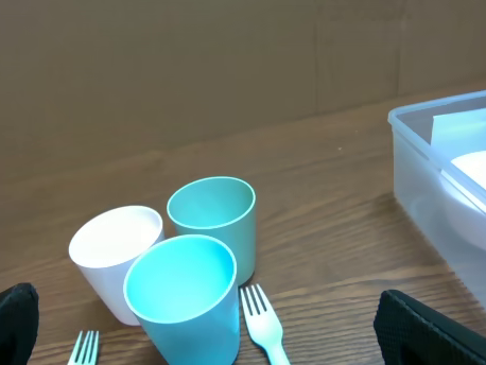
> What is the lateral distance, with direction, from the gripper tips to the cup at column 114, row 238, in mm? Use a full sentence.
Seen from the wrist camera, the cup at column 114, row 238 is offset from the fingertips by 84 mm left.
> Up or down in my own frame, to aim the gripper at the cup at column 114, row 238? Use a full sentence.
To aim directly at the cup at column 114, row 238, the end effector must shift, in its own frame, down.
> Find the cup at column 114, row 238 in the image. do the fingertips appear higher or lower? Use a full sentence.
In the image, the fingertips appear lower than the cup at column 114, row 238.
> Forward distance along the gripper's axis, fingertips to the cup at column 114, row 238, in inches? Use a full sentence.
Ignoring sideways offset, the cup at column 114, row 238 is ahead of the fingertips along the gripper's axis by 7.0 in.
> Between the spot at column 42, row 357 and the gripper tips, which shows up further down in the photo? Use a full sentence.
In the photo, the spot at column 42, row 357 appears further down.
